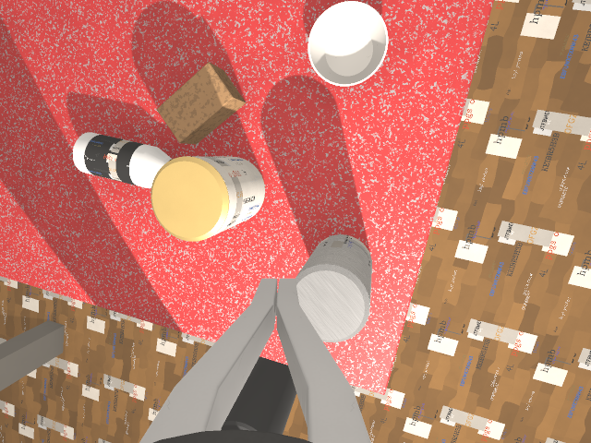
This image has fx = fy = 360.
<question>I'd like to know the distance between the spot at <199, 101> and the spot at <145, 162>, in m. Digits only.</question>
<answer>0.09</answer>
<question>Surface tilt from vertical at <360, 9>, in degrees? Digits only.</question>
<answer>27</answer>
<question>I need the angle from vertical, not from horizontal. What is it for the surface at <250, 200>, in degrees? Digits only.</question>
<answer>0</answer>
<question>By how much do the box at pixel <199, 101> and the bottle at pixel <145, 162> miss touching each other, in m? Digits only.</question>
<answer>0.02</answer>
